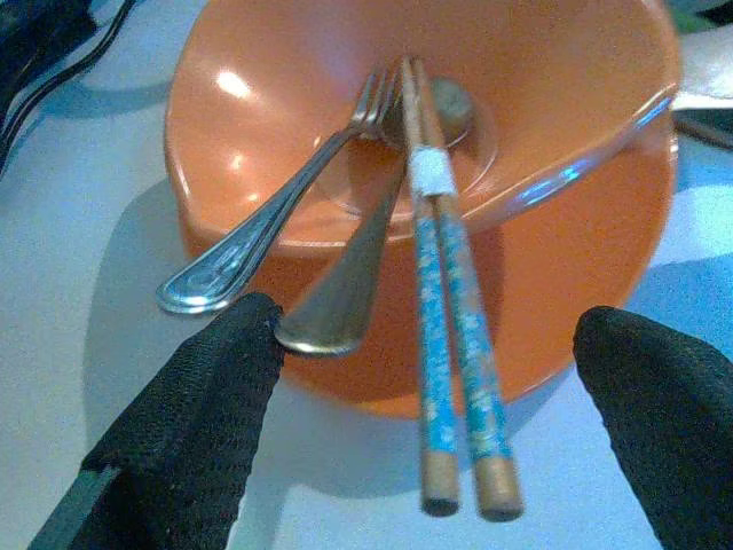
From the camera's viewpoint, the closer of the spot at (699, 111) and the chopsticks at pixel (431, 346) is the chopsticks at pixel (431, 346).
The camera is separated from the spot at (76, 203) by 10.6 inches.
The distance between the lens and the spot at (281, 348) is 3.7 inches.
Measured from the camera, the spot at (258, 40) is 8.5 inches away.
